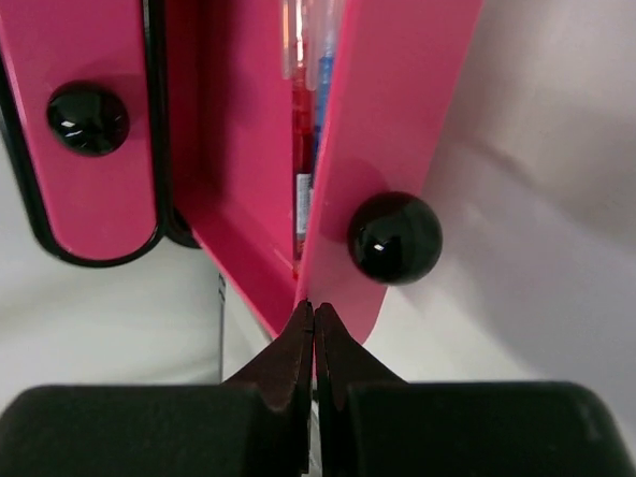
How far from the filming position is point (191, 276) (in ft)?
2.062

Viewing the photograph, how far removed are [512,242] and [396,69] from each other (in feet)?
0.344

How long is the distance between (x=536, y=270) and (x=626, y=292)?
3.4 cm

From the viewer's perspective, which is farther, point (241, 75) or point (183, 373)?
point (183, 373)

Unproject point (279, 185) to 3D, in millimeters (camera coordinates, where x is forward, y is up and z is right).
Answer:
(216, 27, -19)

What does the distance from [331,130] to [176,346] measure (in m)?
0.668

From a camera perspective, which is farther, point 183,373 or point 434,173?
point 183,373

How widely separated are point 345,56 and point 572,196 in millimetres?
106

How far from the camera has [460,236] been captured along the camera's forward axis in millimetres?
208

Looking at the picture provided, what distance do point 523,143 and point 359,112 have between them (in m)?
0.091

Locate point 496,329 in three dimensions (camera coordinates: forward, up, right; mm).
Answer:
(197, -43, 85)

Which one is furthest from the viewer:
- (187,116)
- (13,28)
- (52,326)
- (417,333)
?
(52,326)

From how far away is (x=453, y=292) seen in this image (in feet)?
0.716

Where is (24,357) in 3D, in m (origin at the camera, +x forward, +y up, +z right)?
(0.576, -0.164, -0.404)

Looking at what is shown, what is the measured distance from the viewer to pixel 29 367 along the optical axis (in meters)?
0.590

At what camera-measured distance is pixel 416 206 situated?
129 millimetres

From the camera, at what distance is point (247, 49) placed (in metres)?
0.209

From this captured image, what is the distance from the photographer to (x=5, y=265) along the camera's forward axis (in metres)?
0.491

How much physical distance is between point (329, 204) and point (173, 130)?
180mm

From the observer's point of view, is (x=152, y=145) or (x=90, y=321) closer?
(x=152, y=145)

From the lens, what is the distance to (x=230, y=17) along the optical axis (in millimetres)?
214

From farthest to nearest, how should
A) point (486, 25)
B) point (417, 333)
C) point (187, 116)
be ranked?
point (187, 116) → point (417, 333) → point (486, 25)

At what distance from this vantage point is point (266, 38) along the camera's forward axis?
194 mm
